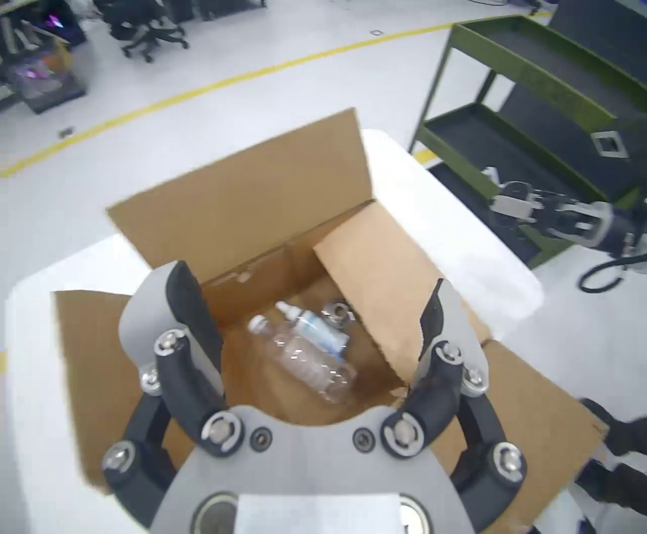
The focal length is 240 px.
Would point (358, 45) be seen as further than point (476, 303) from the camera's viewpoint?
Yes

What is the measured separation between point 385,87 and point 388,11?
1.701 m

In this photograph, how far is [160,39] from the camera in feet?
6.717

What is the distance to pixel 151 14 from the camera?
1.879 meters

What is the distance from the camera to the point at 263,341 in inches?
16.38

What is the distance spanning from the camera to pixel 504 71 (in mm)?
592

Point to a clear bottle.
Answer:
[307,362]

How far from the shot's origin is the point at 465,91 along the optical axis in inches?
72.40

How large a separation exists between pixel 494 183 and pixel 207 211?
2.965 feet

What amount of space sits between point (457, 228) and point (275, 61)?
7.635 ft

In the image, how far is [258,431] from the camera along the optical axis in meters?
0.060

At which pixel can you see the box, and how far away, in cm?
(238, 203), 27.6 cm

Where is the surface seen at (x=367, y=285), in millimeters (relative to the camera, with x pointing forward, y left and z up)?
(315, -68, -21)

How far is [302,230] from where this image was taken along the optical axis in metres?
0.334

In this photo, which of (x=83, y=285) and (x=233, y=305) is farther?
(x=83, y=285)

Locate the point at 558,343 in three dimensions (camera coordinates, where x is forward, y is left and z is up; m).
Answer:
(1.002, -1.084, -0.328)

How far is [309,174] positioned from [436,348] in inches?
10.77

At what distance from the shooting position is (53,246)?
1.211 meters

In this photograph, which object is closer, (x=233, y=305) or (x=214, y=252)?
(x=214, y=252)
